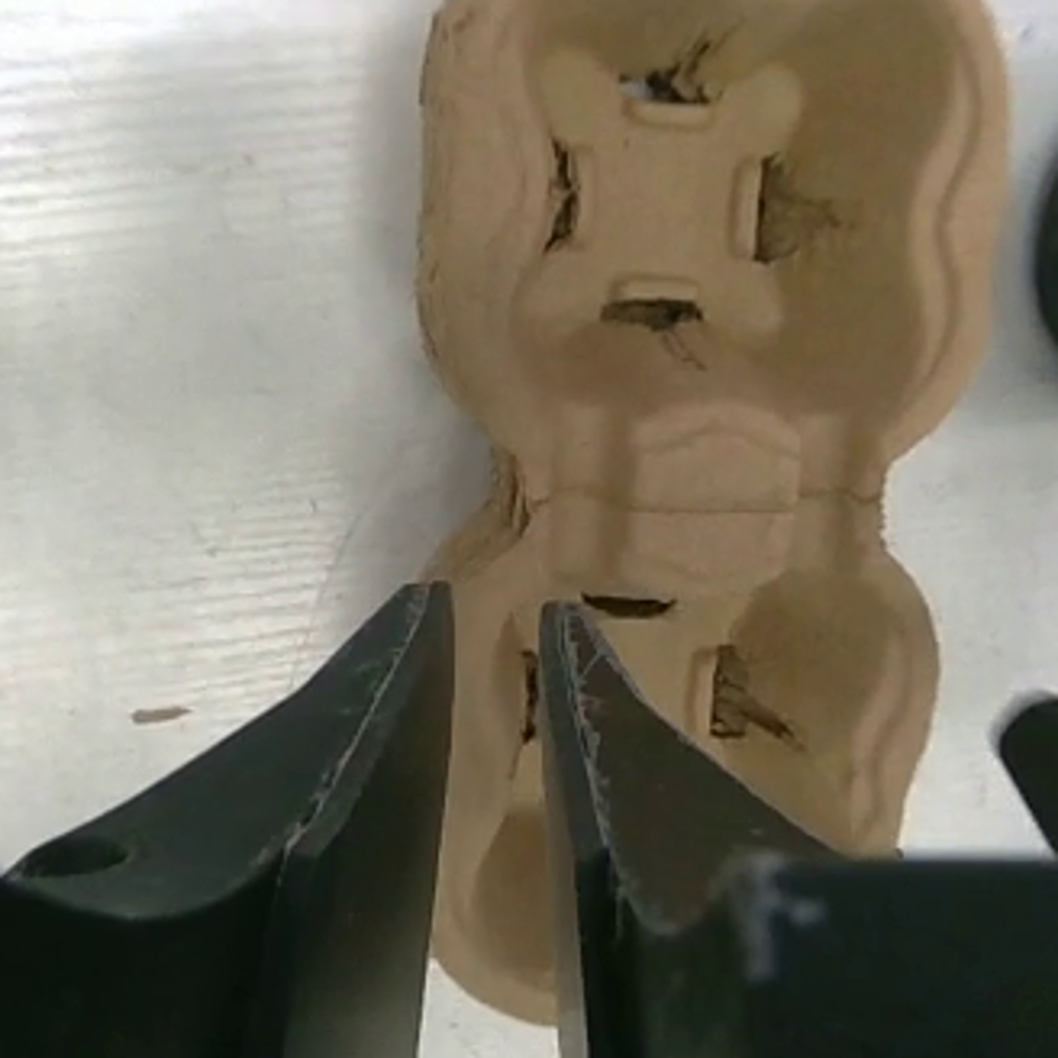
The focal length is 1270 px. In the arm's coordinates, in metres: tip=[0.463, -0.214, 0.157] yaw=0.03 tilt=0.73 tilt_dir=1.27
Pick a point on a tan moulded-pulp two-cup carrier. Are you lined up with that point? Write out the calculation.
Tan moulded-pulp two-cup carrier: at (717, 98)
Spot straight below the gripper: (339, 426)
Offset right in the image ≈ 0.075 m
Offset up in the image ≈ 0.072 m
Image right, in the arm's axes = (cos(yaw), sin(yaw)) = (cos(0.03), sin(0.03)) = (1.000, 0.030)
Image up, in the arm's axes = (-sin(yaw), cos(yaw)) = (-0.030, 1.000)
Move = offset right · image right + offset up · image up = 0.075 · (1.000, 0.030) + 0.072 · (-0.030, 1.000) = (0.073, 0.074) m
New position = tip + move = (0.463, -0.214) + (0.073, 0.074) = (0.536, -0.140) m
Distance to move = √(0.073² + 0.074²) = 0.104 m
Lined up (within 0.02 m)? 0.104 ≥ 0.02, so no
